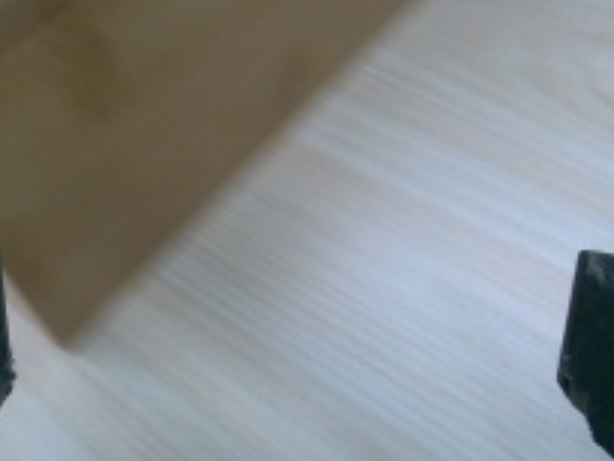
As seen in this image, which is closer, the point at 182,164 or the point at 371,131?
the point at 182,164

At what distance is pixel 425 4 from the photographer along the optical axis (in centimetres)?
20.6

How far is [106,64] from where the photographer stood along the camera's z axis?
4.33 inches

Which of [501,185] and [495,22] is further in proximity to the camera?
[495,22]

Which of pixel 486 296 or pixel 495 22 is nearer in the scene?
pixel 486 296

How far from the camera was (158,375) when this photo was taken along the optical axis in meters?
0.138

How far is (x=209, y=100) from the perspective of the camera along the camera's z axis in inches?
5.54

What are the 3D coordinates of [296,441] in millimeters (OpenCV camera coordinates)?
(-2, 42, 131)

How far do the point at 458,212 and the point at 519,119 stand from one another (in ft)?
0.115

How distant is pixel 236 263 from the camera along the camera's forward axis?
154 millimetres

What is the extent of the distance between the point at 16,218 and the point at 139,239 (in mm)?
37

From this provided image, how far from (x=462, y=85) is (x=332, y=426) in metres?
0.102

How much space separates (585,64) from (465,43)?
0.032 m

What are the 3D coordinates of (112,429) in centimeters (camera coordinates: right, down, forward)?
(-4.0, 4.1, 13.2)

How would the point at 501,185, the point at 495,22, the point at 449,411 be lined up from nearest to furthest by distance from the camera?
the point at 449,411, the point at 501,185, the point at 495,22

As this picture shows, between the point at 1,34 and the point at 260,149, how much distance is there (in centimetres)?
8.7

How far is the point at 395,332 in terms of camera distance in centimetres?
14.4

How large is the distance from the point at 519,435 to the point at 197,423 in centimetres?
6.3

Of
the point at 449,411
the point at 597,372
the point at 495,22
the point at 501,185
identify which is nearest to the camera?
the point at 597,372

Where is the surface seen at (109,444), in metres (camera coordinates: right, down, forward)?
(-0.041, 0.044, 0.130)

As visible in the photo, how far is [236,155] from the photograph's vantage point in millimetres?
162

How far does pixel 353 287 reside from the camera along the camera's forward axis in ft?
0.493

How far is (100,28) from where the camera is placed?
105 mm
